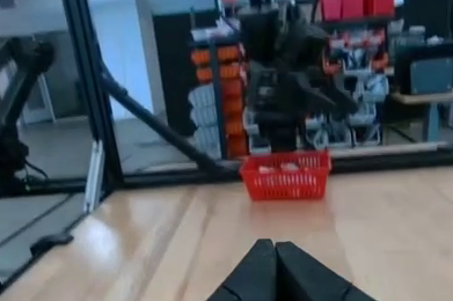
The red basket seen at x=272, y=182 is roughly 0.145 metres across.
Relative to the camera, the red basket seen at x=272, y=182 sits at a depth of 0.653 metres.
